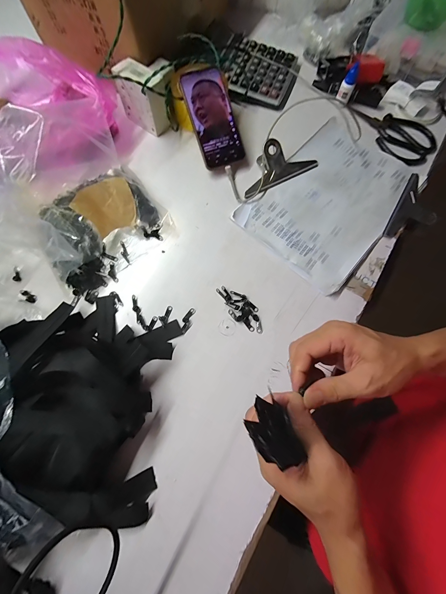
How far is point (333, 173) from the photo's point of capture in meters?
0.484

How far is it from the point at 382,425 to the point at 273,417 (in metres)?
0.263

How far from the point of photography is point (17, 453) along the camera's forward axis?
0.308 m

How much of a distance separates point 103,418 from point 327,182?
50.3 centimetres

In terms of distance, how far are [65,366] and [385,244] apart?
0.502 meters

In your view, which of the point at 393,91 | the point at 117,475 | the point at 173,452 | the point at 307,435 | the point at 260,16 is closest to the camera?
the point at 307,435

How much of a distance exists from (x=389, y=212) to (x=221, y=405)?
0.422 metres

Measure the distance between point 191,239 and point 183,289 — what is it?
9.2cm

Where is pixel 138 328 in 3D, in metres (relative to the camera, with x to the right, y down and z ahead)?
(-0.125, 0.047, 0.392)

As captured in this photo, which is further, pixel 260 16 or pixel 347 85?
pixel 260 16

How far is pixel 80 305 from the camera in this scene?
1.332ft

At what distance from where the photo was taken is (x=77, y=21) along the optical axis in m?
0.456

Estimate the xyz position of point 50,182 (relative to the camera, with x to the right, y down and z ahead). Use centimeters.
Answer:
(-29.6, -19.6, 45.6)

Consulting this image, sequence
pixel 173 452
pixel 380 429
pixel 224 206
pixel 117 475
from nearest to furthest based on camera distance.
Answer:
1. pixel 117 475
2. pixel 173 452
3. pixel 380 429
4. pixel 224 206

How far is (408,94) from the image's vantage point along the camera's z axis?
52.3cm

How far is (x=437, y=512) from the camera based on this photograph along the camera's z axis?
27.5 cm

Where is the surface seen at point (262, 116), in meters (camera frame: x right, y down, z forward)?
(0.082, -0.371, 0.546)

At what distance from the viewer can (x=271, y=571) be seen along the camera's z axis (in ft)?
3.409

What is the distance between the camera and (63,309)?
14.93 inches

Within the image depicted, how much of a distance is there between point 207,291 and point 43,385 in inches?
9.49

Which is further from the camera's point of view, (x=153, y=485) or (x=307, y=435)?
(x=153, y=485)

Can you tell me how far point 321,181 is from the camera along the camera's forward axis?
475mm

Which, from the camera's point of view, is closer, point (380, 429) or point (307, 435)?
point (307, 435)
